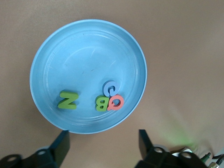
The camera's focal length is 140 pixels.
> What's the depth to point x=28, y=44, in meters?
0.199 m
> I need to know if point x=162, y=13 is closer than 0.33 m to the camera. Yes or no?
Yes
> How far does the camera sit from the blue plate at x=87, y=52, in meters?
0.230 m
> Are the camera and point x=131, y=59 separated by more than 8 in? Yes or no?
Yes
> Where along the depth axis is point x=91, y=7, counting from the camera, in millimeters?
215 mm
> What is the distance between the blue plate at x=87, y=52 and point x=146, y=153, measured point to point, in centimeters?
17.6 cm
